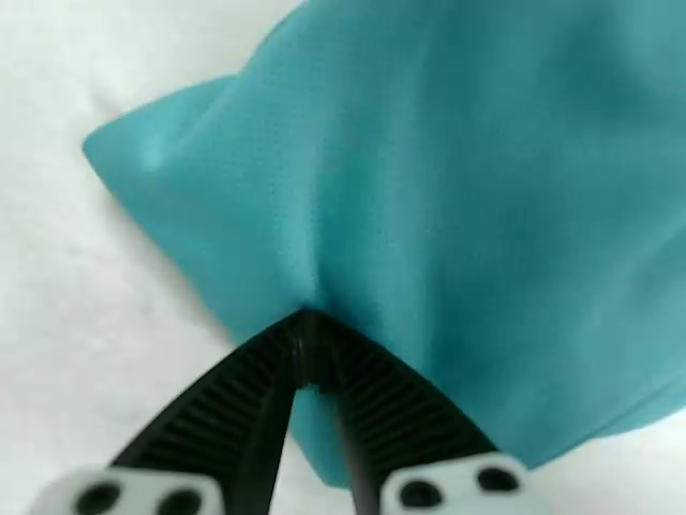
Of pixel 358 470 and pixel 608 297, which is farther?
pixel 608 297

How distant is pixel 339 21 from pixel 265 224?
0.05m

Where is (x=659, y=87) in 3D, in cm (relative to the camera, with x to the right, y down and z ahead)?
(8.1, -4.3, 12.4)

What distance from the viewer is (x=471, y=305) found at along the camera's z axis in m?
0.14

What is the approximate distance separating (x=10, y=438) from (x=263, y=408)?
101 millimetres

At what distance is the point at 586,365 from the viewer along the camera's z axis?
134 millimetres

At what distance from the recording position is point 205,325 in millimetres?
138

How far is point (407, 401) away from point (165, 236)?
0.253 feet

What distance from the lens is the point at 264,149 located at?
12.1 centimetres

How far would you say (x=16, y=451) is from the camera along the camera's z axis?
14.6 cm

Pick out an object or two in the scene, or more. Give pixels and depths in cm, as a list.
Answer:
- teal shirt (450, 193): 13.2 cm

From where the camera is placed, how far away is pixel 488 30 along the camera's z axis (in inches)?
4.89

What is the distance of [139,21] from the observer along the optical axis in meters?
0.13

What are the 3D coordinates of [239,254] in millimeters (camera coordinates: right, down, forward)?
(-28, -1, 130)

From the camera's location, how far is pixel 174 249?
131 mm

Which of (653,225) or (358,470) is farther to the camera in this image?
(653,225)

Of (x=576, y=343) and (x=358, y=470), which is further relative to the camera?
(x=576, y=343)
